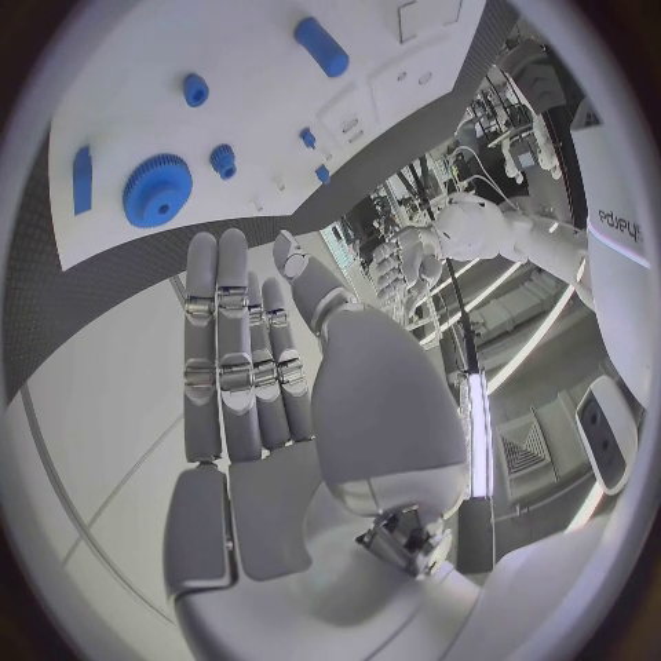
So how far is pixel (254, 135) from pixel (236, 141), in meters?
Looks like 0.02 m.
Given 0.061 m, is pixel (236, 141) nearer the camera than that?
nope
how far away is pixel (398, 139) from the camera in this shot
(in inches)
Estimated at 13 in.
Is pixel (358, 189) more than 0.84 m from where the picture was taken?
nope
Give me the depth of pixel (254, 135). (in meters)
0.14 m, roughly.
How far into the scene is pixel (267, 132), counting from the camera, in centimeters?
It's roughly 14 cm from the lens.
